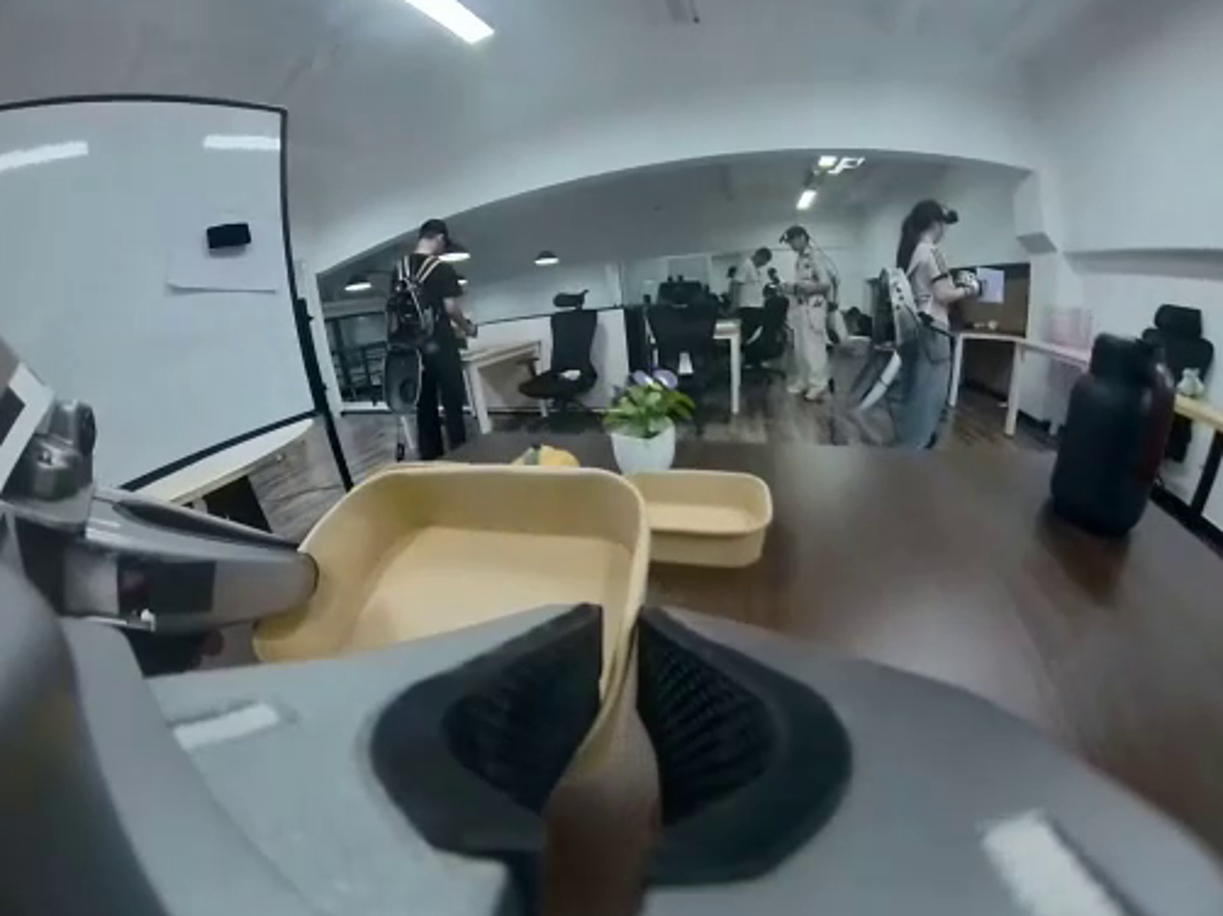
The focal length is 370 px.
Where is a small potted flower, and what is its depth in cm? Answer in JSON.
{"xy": [644, 410], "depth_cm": 46.9}
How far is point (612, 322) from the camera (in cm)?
302.8
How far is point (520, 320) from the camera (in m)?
3.322
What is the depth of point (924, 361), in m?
1.620
